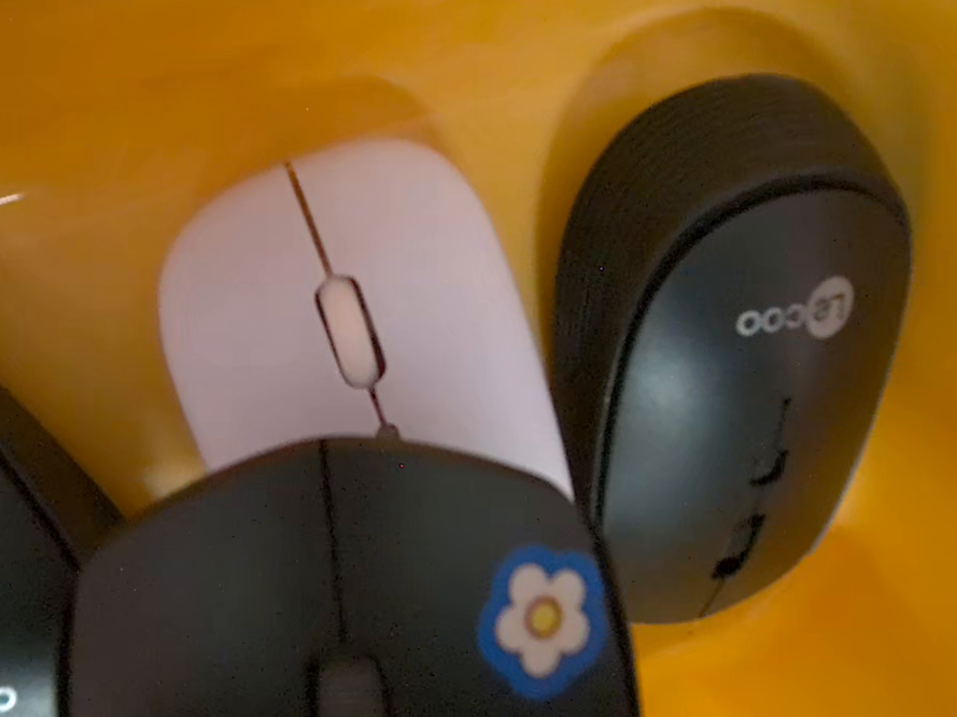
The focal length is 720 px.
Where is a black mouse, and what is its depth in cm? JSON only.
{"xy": [731, 270], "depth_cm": 11.3}
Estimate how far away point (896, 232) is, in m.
0.12
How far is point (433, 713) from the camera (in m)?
0.07
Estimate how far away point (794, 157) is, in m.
0.11
